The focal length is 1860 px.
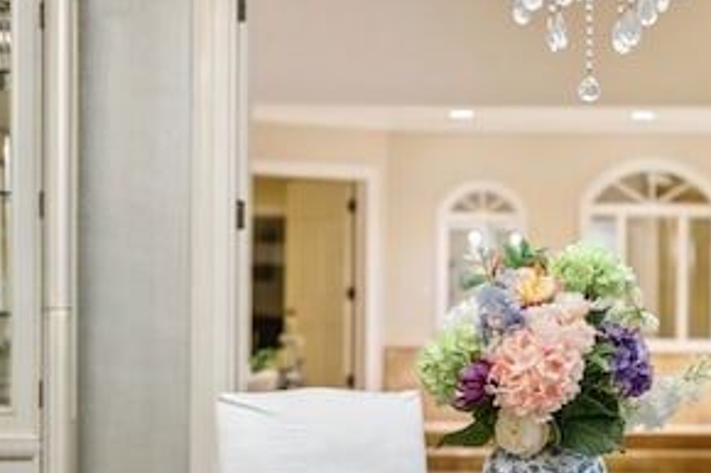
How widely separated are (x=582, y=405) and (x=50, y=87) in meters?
2.27

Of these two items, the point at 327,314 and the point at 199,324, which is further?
the point at 327,314

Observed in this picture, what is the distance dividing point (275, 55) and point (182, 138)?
249 inches

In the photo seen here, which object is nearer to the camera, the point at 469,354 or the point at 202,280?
the point at 469,354

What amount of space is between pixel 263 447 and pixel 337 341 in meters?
10.4

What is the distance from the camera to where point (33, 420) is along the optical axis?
14.8 feet

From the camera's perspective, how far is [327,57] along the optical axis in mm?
10827

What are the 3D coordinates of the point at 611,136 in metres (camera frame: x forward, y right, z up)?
(13.97, 1.93, 0.76)

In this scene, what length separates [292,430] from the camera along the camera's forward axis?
12.0 feet

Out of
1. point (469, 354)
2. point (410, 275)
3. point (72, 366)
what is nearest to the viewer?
point (469, 354)

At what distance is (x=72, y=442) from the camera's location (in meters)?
4.55

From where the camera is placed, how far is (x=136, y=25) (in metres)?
4.76

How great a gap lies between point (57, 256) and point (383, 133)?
9472 millimetres

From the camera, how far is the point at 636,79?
1103 cm

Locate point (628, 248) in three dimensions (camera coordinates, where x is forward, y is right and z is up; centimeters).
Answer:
(1409, 208, -9)

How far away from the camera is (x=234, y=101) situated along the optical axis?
15.6 ft

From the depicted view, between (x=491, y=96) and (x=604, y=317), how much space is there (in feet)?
27.5

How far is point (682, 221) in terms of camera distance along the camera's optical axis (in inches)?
553

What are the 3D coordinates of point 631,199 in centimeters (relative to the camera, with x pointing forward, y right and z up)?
(1406, 209, 28)

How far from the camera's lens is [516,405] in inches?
101

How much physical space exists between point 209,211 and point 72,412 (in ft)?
1.99

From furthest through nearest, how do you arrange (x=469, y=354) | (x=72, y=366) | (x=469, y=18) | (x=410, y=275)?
(x=410, y=275) > (x=469, y=18) > (x=72, y=366) > (x=469, y=354)
